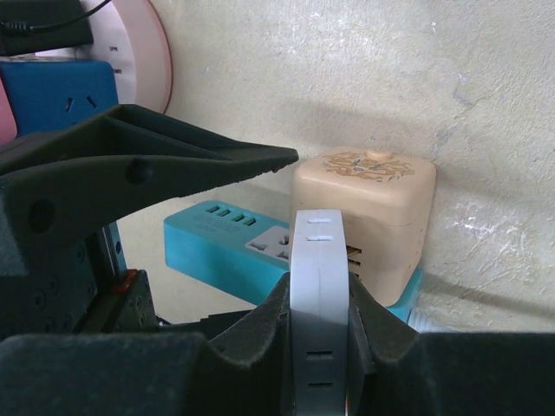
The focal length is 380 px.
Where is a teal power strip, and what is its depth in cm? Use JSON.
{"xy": [227, 243], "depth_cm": 21.9}
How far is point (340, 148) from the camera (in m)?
0.195
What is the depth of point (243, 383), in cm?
4.9
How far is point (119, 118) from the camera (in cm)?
15.5
